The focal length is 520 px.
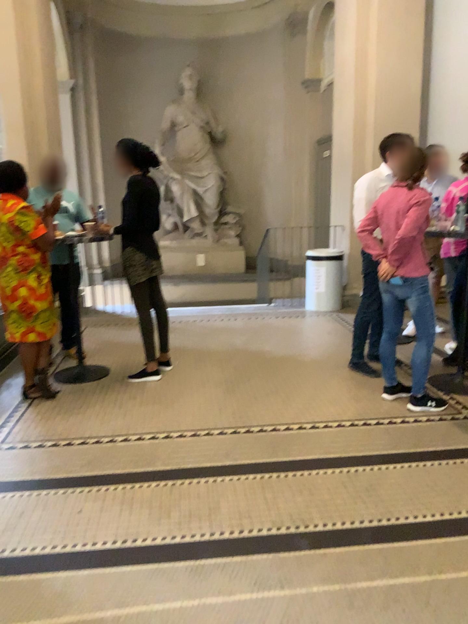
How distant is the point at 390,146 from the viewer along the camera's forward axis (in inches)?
150

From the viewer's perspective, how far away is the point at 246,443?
9.69ft

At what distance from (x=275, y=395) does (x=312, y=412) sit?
38cm

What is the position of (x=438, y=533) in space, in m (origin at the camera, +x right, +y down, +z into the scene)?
(0.85, 0.93, 2.15)

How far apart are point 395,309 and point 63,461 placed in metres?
2.23

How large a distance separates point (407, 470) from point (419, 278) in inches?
48.9

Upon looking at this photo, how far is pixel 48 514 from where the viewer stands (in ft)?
7.60

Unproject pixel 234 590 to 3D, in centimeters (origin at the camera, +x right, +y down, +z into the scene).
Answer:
(0, 100, 186)

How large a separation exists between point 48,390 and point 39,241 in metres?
1.09

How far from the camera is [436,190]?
12.3 ft

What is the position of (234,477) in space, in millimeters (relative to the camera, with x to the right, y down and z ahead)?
(-5, 842, 2607)

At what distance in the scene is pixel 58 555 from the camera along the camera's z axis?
6.72ft

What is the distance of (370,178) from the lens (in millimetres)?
3738

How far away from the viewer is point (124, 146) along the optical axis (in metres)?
3.71

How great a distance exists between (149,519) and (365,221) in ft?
7.45

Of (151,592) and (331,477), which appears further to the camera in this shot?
(331,477)

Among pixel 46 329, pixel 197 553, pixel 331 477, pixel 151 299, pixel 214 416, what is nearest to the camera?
pixel 197 553

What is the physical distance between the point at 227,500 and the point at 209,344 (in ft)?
8.61

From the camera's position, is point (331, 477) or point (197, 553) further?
point (331, 477)

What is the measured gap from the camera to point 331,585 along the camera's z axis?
1868 millimetres

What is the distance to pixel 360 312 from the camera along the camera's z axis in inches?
148

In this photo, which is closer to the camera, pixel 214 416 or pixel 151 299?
pixel 214 416

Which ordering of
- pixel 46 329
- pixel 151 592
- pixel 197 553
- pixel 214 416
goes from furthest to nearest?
pixel 46 329 → pixel 214 416 → pixel 197 553 → pixel 151 592
